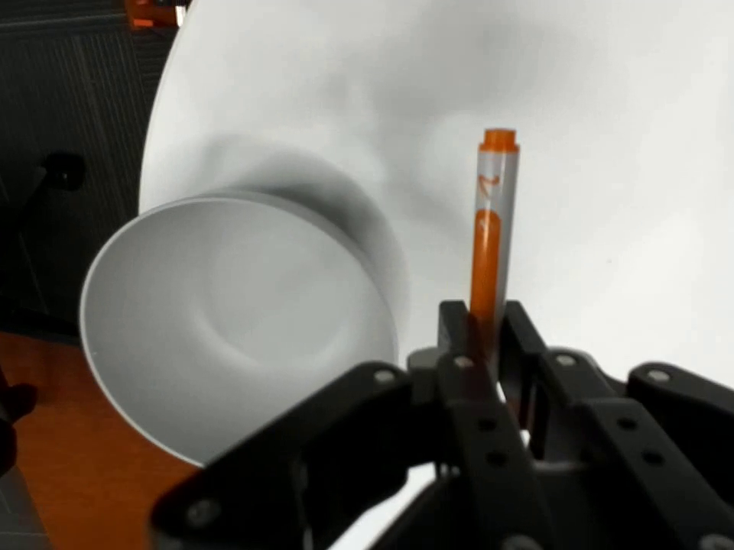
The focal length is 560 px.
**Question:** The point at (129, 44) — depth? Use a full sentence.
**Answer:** The camera sees the point at (129, 44) at a depth of 102.2 centimetres.

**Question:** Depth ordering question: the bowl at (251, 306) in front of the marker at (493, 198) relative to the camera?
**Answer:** no

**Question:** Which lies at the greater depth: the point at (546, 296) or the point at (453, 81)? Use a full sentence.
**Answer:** Between the point at (546, 296) and the point at (453, 81), the greater distance from the camera belongs to the point at (546, 296).

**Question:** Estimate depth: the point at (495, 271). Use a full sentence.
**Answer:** The picture puts the point at (495, 271) at a depth of 15.4 centimetres.

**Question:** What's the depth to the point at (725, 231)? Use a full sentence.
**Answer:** Relative to the camera, the point at (725, 231) sits at a depth of 30.5 centimetres.

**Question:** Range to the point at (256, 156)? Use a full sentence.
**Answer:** The point at (256, 156) is at a depth of 32.1 centimetres.

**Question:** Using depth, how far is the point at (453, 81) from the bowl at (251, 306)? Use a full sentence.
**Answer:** The 3D distance between the point at (453, 81) and the bowl at (251, 306) comes to 18.3 centimetres.

